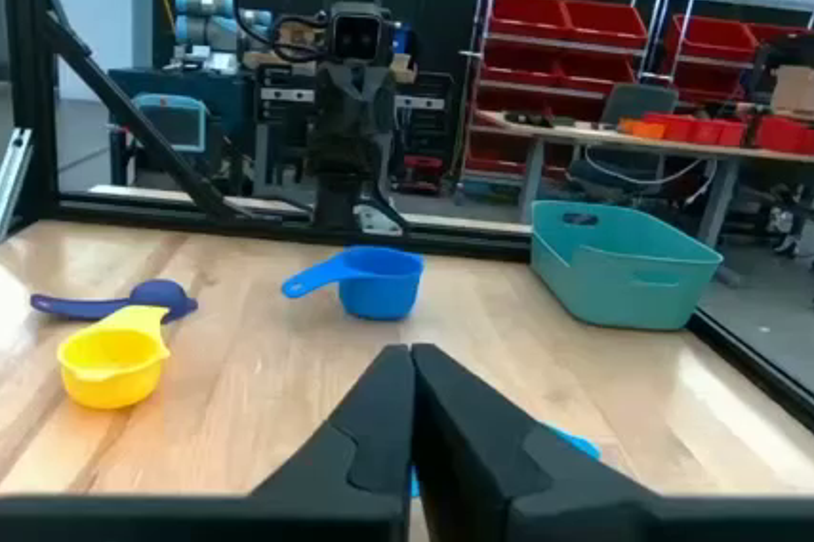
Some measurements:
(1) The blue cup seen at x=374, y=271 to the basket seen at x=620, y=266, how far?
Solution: approx. 22.6 centimetres
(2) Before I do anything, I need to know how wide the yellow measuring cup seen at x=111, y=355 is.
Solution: approx. 6.7 centimetres
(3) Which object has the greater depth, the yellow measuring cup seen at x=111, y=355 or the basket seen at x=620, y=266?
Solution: the basket
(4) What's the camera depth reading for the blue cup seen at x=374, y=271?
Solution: approx. 59.0 centimetres
